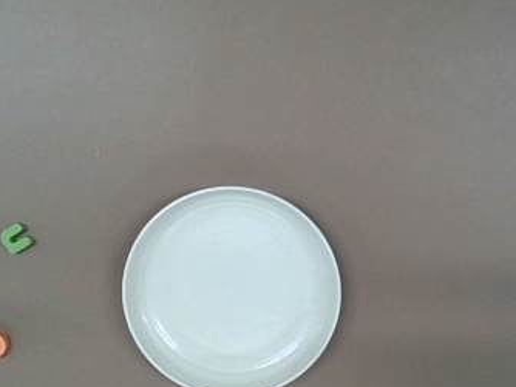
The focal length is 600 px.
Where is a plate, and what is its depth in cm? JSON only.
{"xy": [230, 278], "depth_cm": 55.9}
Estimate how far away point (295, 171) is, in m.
0.547
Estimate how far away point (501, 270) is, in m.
0.561
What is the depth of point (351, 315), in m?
0.568
